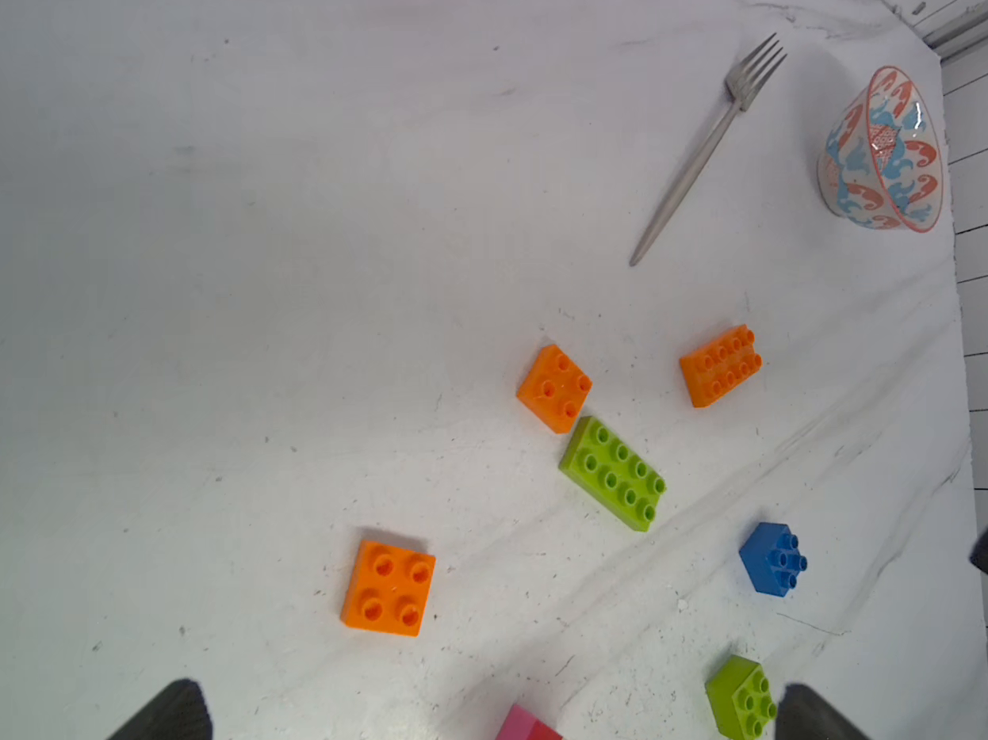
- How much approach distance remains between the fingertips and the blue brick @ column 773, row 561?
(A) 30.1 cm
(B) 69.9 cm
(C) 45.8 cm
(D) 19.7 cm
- (D)
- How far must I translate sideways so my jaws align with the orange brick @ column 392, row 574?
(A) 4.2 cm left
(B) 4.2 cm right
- (A)
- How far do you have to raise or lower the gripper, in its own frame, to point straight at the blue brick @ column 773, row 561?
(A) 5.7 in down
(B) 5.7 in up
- (A)
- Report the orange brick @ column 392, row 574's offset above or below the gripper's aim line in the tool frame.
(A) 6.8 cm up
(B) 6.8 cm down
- (B)
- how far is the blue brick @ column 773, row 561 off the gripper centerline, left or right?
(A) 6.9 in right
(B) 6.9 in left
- (A)
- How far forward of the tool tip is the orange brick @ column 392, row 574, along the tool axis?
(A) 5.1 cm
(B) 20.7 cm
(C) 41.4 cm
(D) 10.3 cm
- (D)
